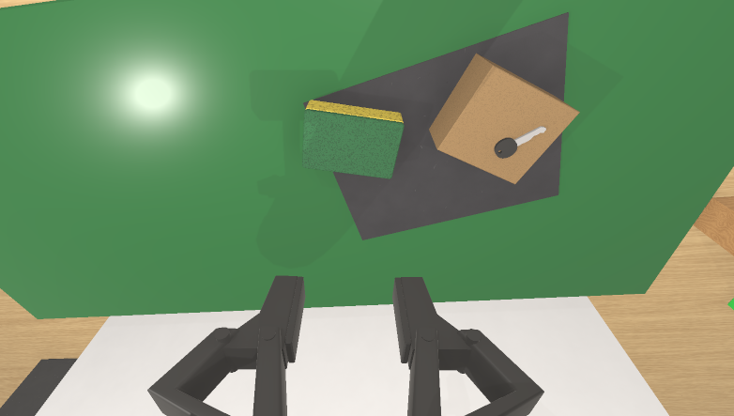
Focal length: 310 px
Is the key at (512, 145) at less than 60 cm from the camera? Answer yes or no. Yes
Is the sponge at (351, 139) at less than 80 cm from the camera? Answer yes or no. Yes
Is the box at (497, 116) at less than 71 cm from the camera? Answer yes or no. Yes
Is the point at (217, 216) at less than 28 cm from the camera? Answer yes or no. No
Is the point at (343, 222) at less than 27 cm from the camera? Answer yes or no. No
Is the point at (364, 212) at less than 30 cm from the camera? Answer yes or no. No
